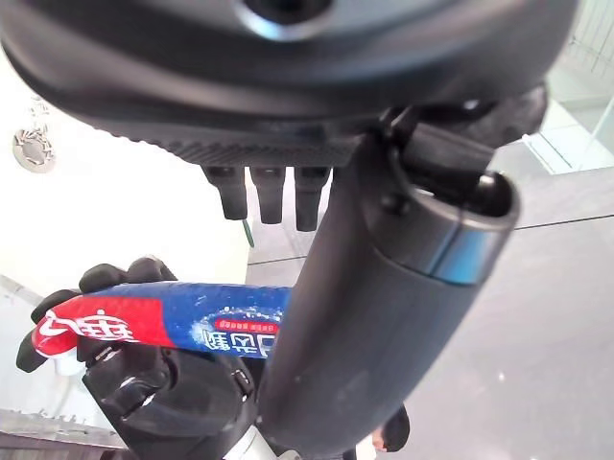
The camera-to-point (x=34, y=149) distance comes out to 413 mm.
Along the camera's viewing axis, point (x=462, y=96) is 48 mm out.
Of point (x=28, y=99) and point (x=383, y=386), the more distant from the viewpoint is point (x=28, y=99).
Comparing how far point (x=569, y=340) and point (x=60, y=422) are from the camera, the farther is point (x=569, y=340).
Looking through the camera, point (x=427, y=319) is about 61 mm away.
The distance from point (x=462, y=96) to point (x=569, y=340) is 1181 mm.
